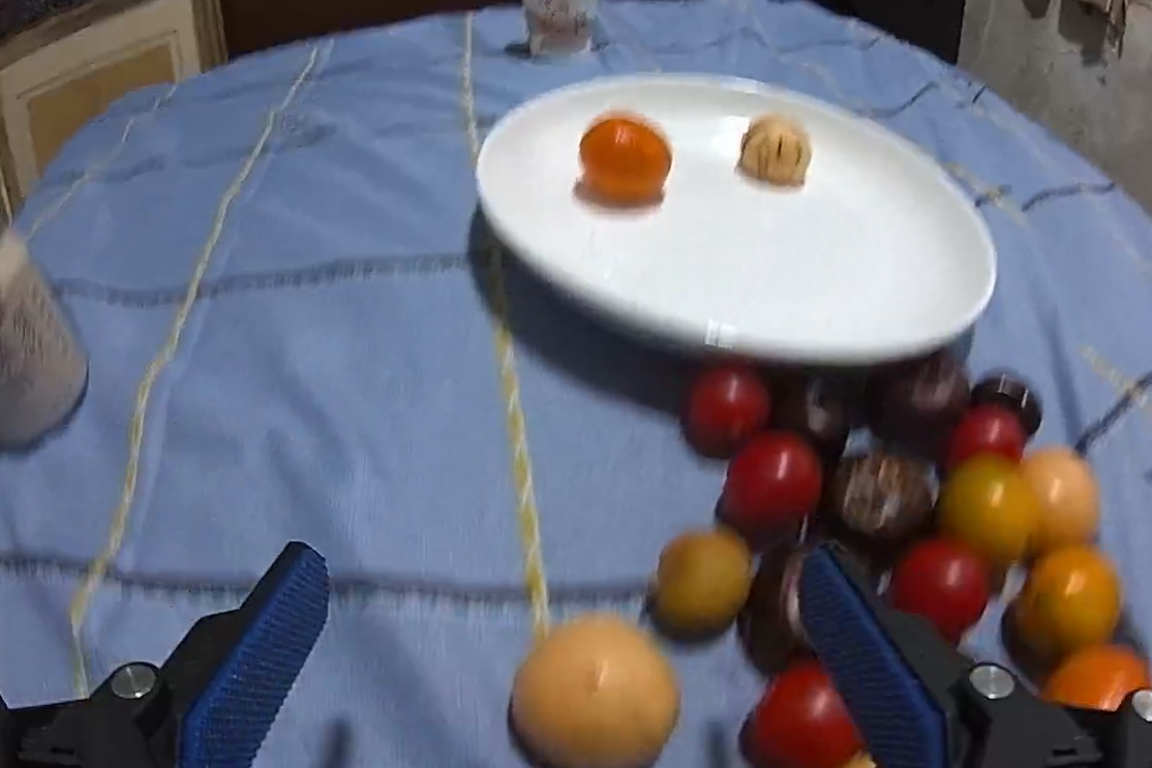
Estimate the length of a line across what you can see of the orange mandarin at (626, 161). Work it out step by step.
Physical span ~ 4.4 cm
Endpoints: (579, 158), (670, 165)
Span in pixels = sqrt((670 - 579)**2 + (165 - 158)**2) = 91 px
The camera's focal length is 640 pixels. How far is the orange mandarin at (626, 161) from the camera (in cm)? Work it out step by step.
Depth = focal length * physical span / span in pixels = 640 * 4.4 / 91 = 30.9 cm
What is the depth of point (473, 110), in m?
0.421
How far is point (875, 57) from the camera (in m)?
0.529
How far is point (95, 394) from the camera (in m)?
0.231
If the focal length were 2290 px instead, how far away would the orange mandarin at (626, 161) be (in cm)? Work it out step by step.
Depth = focal length * physical span / span in pixels = 2290 * 4.4 / 91 = 110.7 cm
